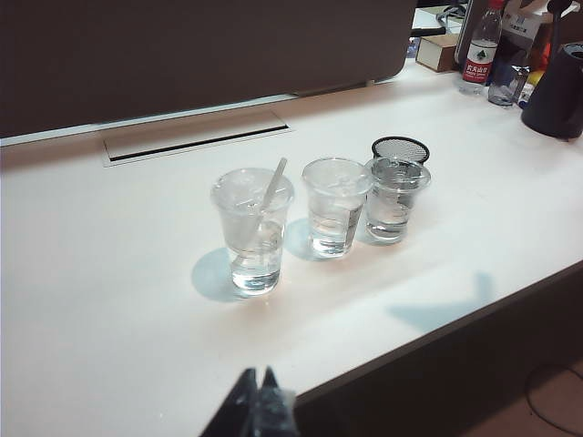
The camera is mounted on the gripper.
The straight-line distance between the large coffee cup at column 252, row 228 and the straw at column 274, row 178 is seven centimetres.
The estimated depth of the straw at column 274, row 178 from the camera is forty-nine centimetres.
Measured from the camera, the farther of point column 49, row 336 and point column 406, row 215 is point column 406, row 215.
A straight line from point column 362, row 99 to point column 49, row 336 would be eighty-seven centimetres long.
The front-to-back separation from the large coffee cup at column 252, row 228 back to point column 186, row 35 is thirty-seven centimetres.
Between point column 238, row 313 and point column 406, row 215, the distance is twenty-nine centimetres.
